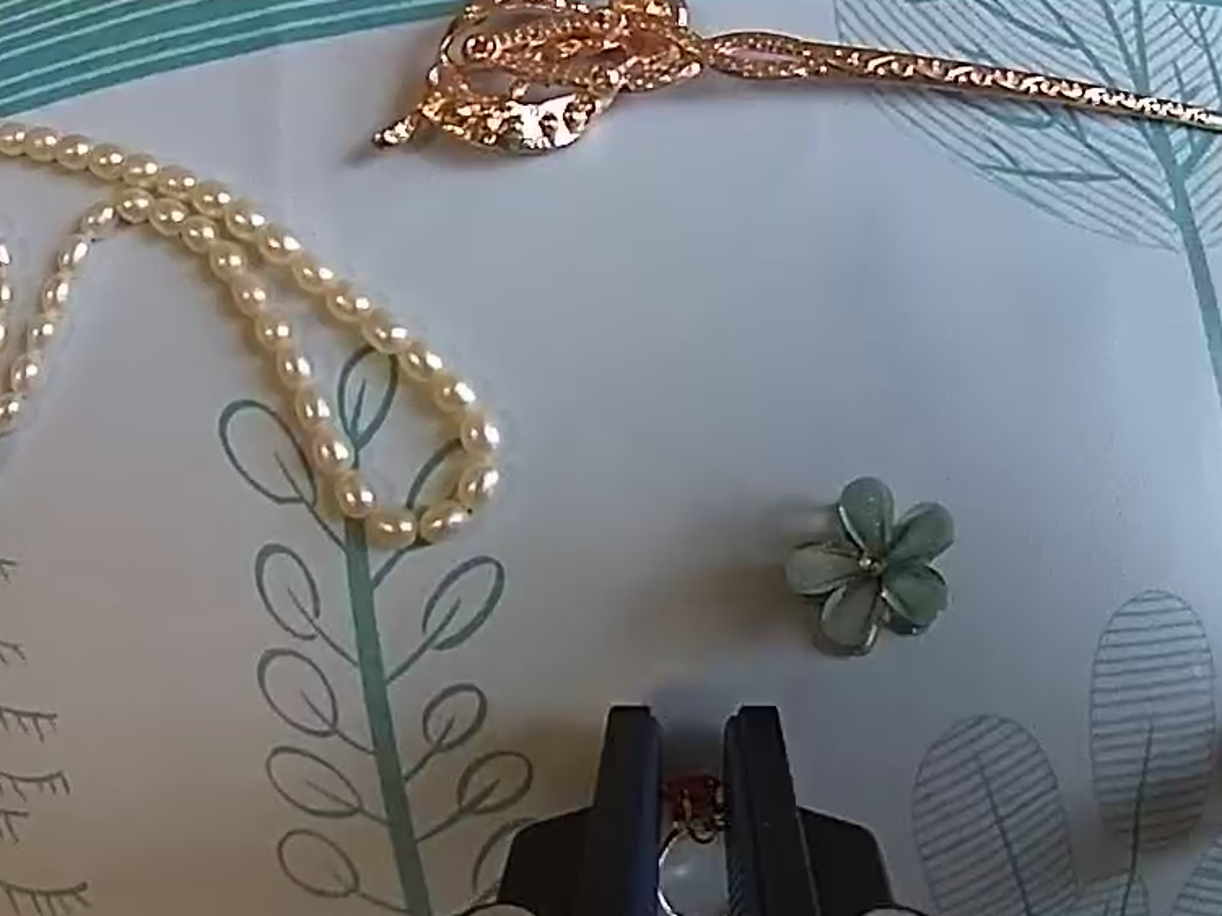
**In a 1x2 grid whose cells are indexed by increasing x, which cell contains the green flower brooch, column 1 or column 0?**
Column 1

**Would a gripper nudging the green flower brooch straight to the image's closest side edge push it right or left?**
Right

